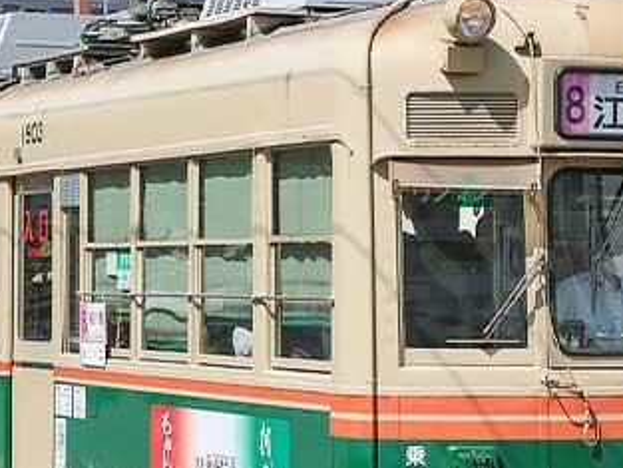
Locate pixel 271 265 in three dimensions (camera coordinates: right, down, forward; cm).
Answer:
(-16, 13, 997)

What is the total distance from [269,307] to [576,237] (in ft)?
4.46

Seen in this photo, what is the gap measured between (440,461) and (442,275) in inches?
27.9

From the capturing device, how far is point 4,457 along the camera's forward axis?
1297 cm

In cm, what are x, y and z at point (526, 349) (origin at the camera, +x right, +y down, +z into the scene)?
(80, 43, 925)

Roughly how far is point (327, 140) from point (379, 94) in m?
0.32

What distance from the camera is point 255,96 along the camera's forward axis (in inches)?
402

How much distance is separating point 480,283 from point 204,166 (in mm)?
1776

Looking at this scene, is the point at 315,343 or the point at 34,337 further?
the point at 34,337

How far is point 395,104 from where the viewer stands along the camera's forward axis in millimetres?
9379

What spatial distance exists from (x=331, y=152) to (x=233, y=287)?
103 centimetres

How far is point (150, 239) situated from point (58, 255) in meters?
1.24

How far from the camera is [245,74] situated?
34.0 feet

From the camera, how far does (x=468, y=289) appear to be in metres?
9.33

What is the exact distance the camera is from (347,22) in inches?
386

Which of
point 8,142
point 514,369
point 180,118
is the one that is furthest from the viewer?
point 8,142

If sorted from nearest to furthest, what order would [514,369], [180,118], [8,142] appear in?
[514,369] → [180,118] → [8,142]

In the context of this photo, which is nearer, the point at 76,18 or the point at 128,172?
the point at 128,172

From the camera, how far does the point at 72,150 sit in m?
12.1

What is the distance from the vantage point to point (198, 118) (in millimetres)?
10713

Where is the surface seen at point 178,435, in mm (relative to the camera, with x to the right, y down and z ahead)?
(-576, 869, 10769)

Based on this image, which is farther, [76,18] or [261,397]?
[76,18]

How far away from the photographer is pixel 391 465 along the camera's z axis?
30.0 feet
